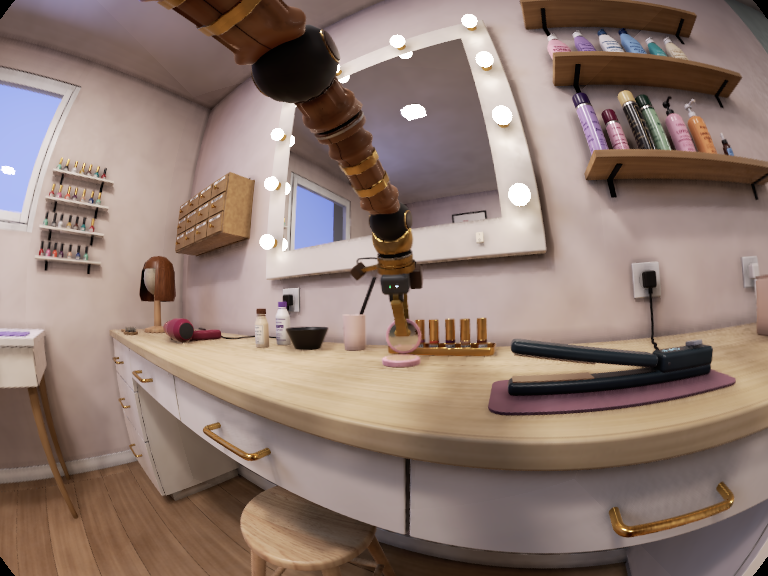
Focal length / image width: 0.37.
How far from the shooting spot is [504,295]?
0.647 meters

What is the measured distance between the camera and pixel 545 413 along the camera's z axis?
0.705 feet

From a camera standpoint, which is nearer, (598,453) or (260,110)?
(598,453)

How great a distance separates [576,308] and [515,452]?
52.9cm

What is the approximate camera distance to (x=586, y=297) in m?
0.551

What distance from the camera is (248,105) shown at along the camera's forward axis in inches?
49.47

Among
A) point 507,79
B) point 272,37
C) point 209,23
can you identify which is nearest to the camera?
point 209,23

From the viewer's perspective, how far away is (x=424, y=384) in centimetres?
36.8

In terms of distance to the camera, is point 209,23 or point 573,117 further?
point 573,117

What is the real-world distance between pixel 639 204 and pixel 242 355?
41.30 inches

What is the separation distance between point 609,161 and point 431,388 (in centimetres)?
60.3

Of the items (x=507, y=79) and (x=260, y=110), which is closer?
(x=507, y=79)

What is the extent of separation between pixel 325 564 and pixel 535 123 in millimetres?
1102

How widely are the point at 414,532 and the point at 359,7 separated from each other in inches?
71.73

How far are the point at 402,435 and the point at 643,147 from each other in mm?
785

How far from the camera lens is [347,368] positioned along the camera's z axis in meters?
0.487

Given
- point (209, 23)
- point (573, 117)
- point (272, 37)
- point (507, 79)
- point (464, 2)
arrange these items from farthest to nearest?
point (464, 2), point (507, 79), point (573, 117), point (272, 37), point (209, 23)

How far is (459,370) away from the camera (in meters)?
0.435

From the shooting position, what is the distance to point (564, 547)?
0.504ft

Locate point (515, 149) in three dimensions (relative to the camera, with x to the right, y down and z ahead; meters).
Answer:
(0.335, -0.353, 0.606)

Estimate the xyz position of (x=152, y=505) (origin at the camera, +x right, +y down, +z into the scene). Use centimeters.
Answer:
(-103.1, 96.8, 67.6)

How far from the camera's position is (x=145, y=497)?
2.316 feet

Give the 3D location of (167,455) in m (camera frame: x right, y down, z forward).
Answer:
(-0.927, 0.718, 0.805)
